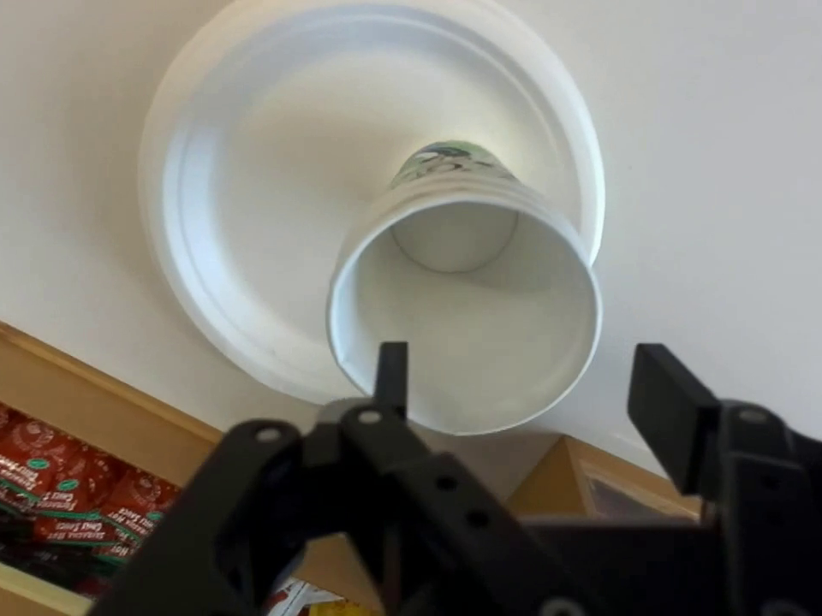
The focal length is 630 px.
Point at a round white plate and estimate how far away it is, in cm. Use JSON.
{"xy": [314, 86], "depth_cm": 29.5}
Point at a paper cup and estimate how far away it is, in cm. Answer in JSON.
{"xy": [462, 279], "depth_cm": 31.4}
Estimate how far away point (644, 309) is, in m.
0.342
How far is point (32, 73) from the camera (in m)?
0.297
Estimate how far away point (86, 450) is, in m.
0.341
